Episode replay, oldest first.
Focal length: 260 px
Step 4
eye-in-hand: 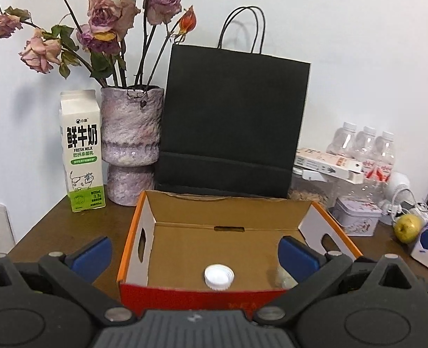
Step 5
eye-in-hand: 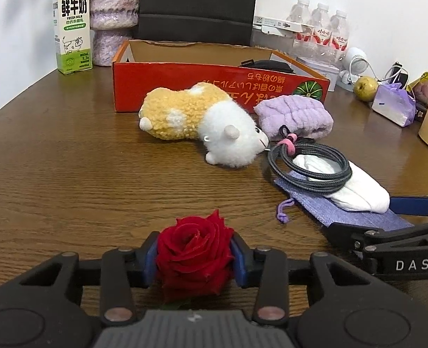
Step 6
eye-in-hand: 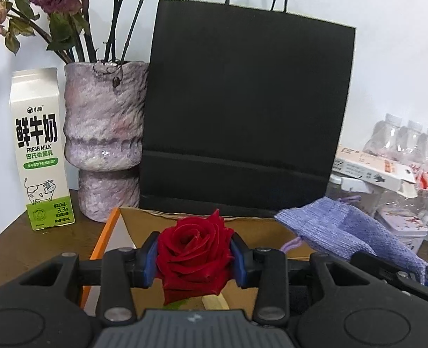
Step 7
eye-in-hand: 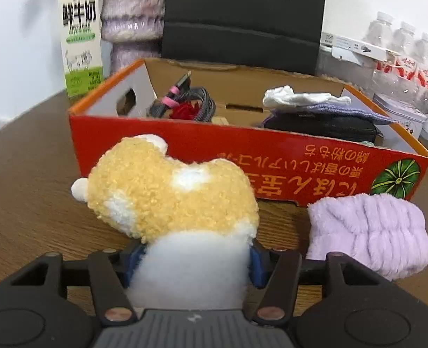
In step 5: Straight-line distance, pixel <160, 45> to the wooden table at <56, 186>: 39.6 cm.
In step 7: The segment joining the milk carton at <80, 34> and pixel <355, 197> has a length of 45.0 cm.
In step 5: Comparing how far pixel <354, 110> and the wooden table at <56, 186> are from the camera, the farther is pixel <354, 110>.
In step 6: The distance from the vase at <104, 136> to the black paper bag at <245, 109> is 18.2 cm.
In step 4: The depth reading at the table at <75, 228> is 41.8 cm.
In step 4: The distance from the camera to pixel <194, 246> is 42.8 cm.
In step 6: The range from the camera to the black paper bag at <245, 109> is 30.9 cm.
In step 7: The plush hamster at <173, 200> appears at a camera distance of 11.9 cm.
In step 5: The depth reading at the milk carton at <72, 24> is 43.0 cm.
